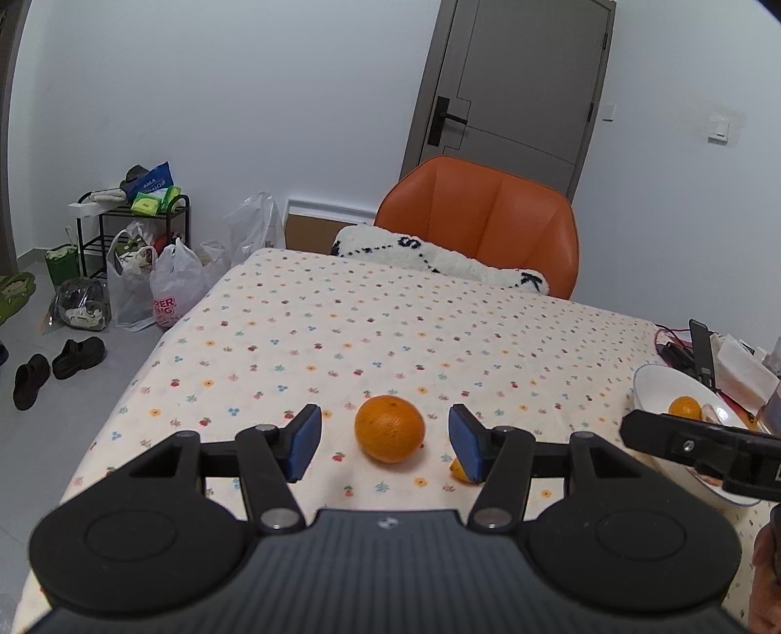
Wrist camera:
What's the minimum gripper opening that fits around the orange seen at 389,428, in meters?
About 0.041 meters across.
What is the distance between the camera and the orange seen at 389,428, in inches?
7.9 inches, roughly.
